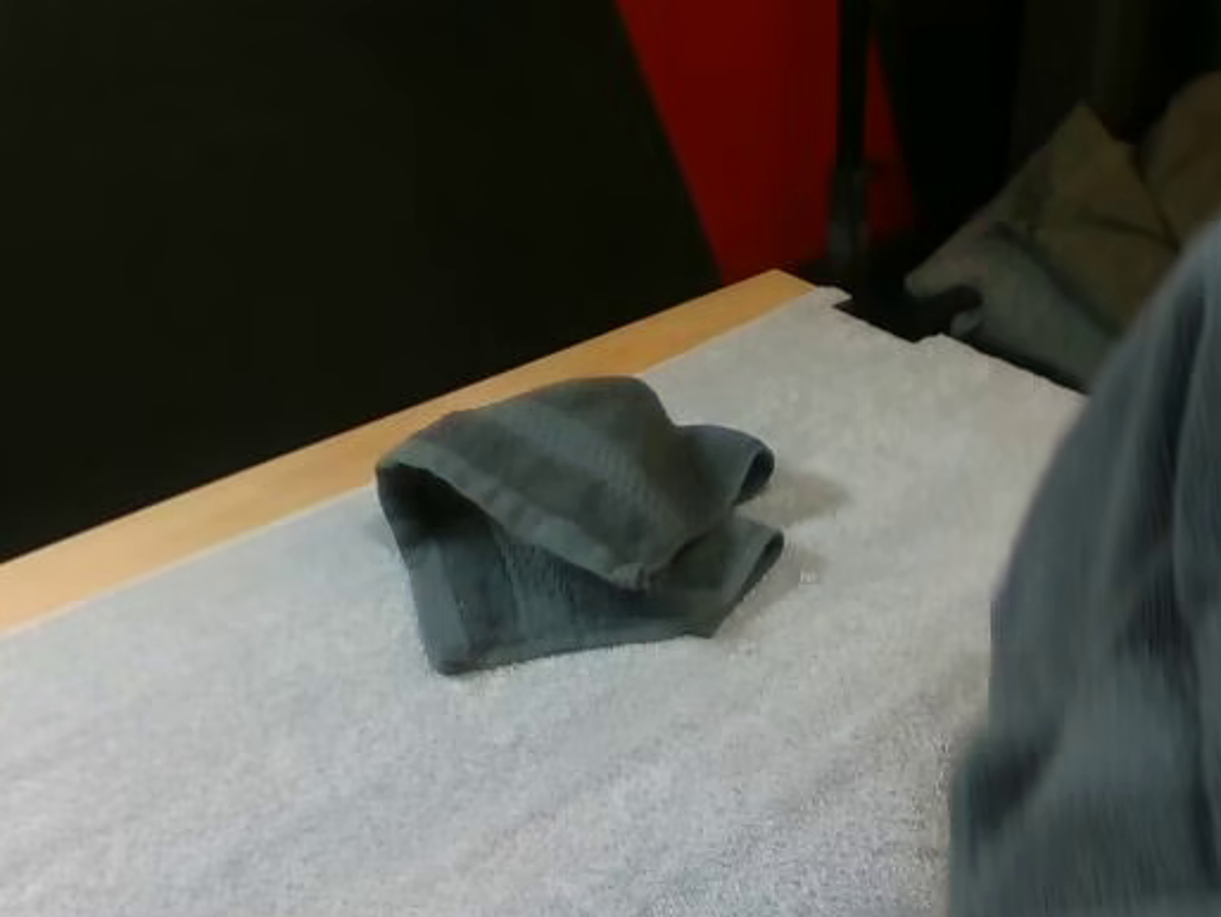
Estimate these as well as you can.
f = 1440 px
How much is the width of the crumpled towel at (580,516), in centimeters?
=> 12.1 cm.
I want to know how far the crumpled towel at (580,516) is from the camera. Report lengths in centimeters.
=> 59.5 cm.
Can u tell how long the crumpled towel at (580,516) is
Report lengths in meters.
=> 0.172 m.
